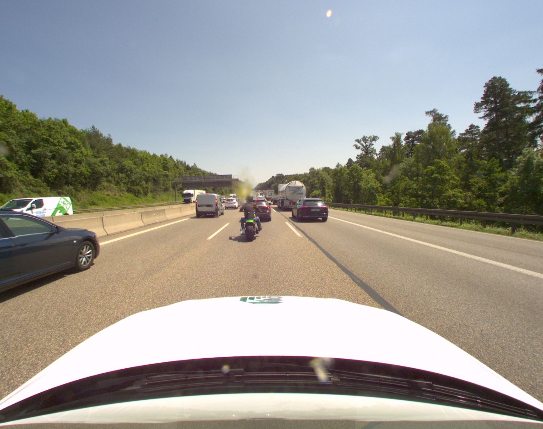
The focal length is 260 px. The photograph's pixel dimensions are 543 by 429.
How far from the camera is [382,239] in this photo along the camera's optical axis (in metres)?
9.44

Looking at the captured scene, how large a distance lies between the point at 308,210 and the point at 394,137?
50.5 m

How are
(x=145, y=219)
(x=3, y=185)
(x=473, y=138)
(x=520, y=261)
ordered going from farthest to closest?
(x=473, y=138)
(x=3, y=185)
(x=145, y=219)
(x=520, y=261)

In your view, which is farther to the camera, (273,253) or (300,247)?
(300,247)

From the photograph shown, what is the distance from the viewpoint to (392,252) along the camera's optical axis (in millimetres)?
7250

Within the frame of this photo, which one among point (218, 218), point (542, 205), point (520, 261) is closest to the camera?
point (520, 261)

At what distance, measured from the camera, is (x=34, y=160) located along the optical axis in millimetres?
40344

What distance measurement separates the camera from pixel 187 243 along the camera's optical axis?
29.4ft

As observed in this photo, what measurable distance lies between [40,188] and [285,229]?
5009 centimetres

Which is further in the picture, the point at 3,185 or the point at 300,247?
the point at 3,185

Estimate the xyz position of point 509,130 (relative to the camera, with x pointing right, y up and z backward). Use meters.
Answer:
(41.07, 14.40, -46.75)

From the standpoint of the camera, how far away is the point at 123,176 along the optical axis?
216 ft

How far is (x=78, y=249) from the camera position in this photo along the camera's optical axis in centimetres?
533

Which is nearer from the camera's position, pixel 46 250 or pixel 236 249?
pixel 46 250

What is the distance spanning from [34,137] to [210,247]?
5088 cm

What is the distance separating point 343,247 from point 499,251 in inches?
153

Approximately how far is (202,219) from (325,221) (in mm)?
8414

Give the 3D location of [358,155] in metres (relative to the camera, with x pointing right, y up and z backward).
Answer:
(24.68, 16.87, -75.59)

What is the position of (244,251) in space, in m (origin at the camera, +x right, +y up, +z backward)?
(-0.78, -1.03, -7.47)

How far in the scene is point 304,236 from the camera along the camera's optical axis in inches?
402

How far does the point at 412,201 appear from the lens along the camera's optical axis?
38.0 meters

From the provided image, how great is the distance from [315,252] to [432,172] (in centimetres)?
3543

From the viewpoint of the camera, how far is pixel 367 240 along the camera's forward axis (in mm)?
9095
